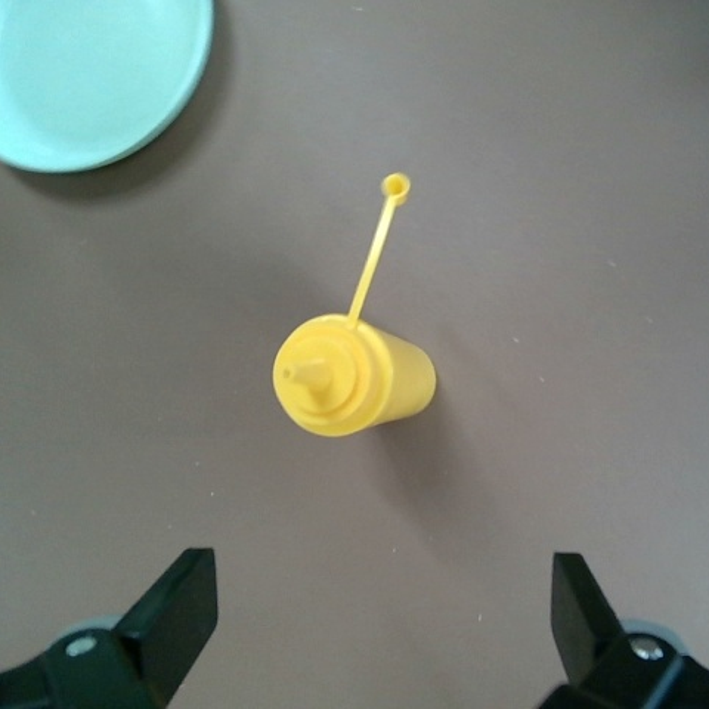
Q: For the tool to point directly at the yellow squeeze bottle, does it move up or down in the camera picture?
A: Up
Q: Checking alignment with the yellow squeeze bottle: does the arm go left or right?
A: Left
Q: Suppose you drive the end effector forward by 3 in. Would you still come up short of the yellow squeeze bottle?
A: No
